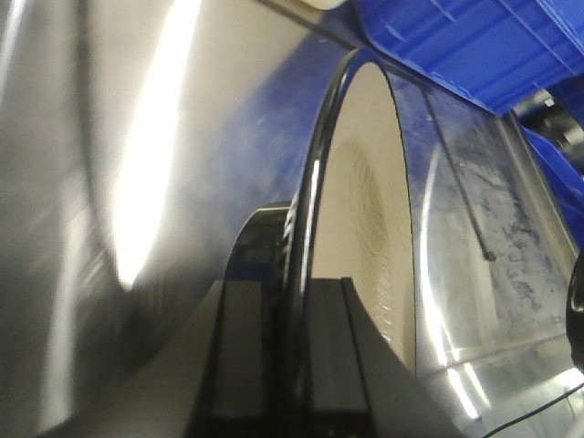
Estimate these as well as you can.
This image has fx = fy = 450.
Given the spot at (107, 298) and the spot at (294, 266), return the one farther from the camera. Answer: the spot at (107, 298)
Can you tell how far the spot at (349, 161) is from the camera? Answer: 19.8 cm
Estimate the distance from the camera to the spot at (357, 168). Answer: 20.6 cm
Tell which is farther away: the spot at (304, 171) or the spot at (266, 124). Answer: the spot at (266, 124)
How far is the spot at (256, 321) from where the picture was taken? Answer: 9.3 cm
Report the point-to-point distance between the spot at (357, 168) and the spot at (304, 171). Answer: 10.3 cm
